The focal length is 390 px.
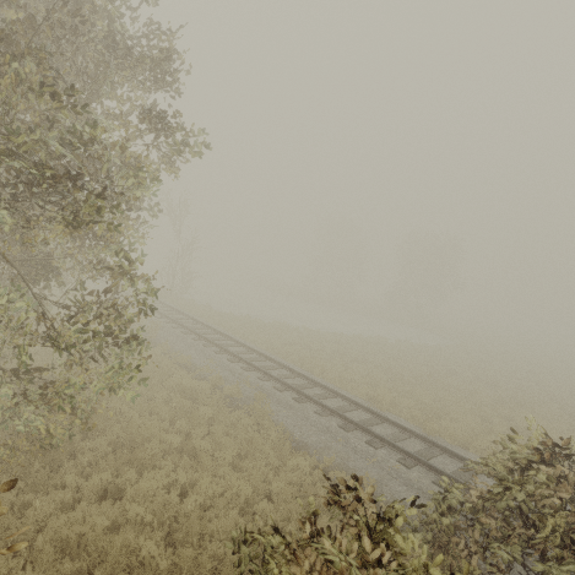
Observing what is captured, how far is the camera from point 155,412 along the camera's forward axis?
37.8 ft

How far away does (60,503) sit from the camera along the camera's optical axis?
23.8ft

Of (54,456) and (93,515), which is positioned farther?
(54,456)

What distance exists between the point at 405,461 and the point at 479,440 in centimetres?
448

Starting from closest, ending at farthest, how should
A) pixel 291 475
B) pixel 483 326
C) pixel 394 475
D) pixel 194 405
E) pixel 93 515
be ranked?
pixel 93 515 < pixel 291 475 < pixel 394 475 < pixel 194 405 < pixel 483 326

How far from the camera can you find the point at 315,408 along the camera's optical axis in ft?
44.1

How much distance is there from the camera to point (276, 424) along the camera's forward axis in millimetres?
12200

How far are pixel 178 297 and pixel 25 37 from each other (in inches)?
1011

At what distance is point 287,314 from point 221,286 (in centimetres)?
1465

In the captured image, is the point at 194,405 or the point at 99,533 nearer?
the point at 99,533

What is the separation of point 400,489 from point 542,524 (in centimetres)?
454

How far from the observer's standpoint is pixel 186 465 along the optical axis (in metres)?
9.26

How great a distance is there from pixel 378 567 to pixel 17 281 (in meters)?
9.47

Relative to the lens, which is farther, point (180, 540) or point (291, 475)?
point (291, 475)

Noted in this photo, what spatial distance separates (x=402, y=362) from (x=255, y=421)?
569 inches

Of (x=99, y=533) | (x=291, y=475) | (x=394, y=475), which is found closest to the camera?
(x=99, y=533)

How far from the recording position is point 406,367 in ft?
79.3

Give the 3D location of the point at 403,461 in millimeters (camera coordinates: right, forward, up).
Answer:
(3057, 11033, -4614)

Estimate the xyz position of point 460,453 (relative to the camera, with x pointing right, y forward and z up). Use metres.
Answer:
(5.21, 12.74, -5.01)

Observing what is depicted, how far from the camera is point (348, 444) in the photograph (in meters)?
11.6
